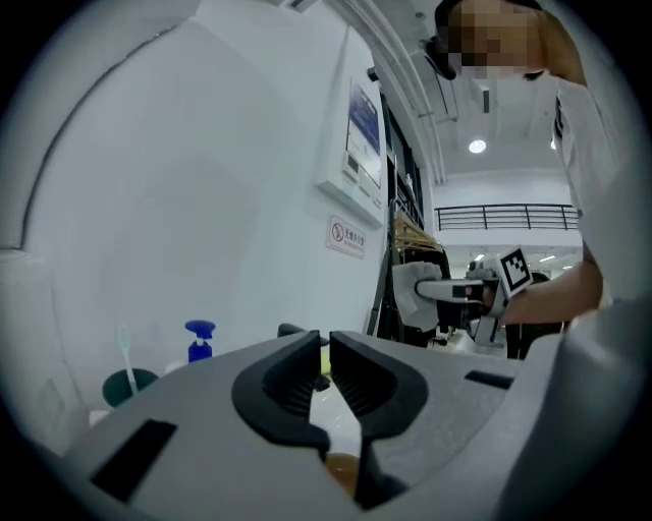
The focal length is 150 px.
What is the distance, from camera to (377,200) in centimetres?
66.4

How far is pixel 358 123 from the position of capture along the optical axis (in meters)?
0.56

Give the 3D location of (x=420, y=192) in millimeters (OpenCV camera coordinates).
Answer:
(2763, -1859, 3735)

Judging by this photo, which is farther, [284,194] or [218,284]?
[284,194]

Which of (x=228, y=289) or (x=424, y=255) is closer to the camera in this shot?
(x=228, y=289)

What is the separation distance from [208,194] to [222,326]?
0.25 metres

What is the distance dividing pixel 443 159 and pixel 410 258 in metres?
5.21

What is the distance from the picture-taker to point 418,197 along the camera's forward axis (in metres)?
3.59

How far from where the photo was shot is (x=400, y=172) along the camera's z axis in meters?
2.00

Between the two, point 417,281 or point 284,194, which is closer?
point 417,281

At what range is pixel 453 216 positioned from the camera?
412.7 centimetres

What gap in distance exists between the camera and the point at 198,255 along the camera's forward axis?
22.7 cm

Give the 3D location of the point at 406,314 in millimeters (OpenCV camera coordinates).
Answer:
(138, 93, 224)

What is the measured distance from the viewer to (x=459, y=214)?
13.076 ft

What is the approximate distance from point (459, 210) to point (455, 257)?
5.459ft

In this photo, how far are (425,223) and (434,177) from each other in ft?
6.62

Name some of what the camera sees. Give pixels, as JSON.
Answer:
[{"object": "bowl", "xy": [341, 469]}]

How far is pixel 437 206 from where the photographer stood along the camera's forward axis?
434.6 centimetres
